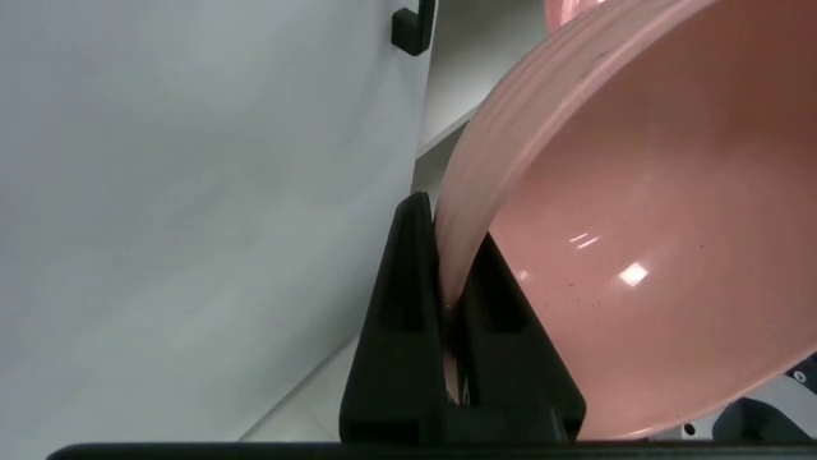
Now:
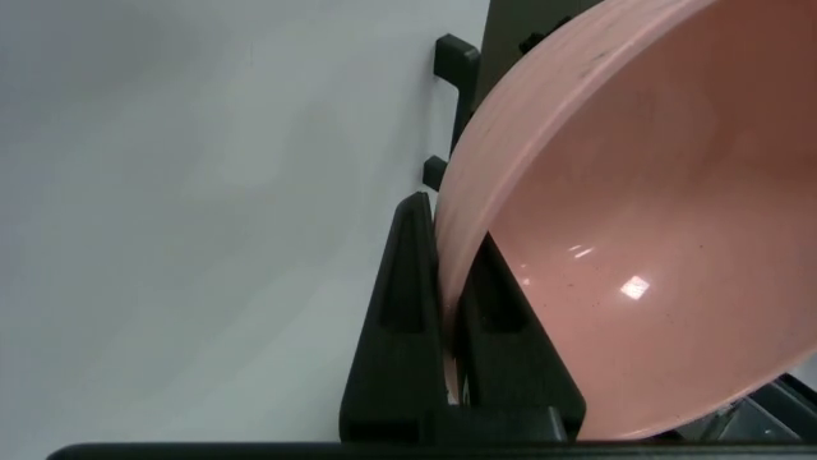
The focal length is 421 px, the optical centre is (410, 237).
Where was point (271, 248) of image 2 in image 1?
[202, 80]
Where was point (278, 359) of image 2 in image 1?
[234, 227]
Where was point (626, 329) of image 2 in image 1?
[601, 165]
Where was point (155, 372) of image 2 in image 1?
[79, 218]
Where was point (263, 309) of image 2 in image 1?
[205, 161]
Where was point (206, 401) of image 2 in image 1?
[153, 264]
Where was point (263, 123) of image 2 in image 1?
out of view
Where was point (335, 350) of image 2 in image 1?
[300, 228]
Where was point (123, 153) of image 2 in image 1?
out of view
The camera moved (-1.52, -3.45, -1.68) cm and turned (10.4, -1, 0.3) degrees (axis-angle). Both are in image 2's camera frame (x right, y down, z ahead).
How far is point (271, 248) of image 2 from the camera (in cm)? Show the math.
Match in image 1: (202, 80)
Lens distortion: small
Without the rotation = (202, 80) rotated by (-10.4, 1, -0.3) degrees = (220, 164)
Parallax in y = 164 - 248 = -84 px
Pixels from centre = 164 - 237 = -73 px
Depth = (focal length * move down - pixels from centre * move ahead) / parallax = (421 * (-3.45) - (-73) * (-1.68)) / (-84) = (-1452.45 - 122.64) / (-84) = -1575.09 / (-84) = 18.8 cm
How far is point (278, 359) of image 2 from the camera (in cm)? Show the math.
Match in image 1: (234, 227)
Lens distortion: small
Without the rotation = (234, 227) rotated by (-10.4, 1, -0.3) degrees = (241, 305)
Parallax in y = 305 - 359 = -54 px
Pixels from centre = 305 - 237 = 68 px
Depth = (focal length * move down - pixels from centre * move ahead) / parallax = (421 * (-3.45) - 68 * (-1.68)) / (-54) = (-1452.45 - (-114.24)) / (-54) = -1338.21 / (-54) = 24.8 cm
